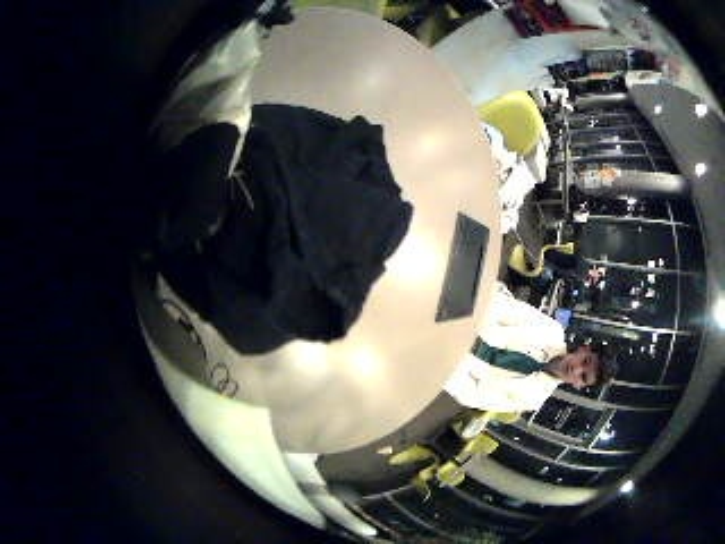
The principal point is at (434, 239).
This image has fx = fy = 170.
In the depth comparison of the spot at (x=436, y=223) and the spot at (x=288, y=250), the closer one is the spot at (x=288, y=250).
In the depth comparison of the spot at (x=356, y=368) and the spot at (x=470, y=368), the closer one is the spot at (x=356, y=368).
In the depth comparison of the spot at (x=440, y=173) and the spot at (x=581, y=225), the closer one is the spot at (x=440, y=173).
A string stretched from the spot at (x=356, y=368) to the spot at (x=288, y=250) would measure 20.8 cm.
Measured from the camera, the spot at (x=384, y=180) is 22.6 cm away.
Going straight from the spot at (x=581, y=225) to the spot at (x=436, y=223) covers 552.5 cm.
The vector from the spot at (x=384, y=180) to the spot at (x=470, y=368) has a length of 79.5 cm.
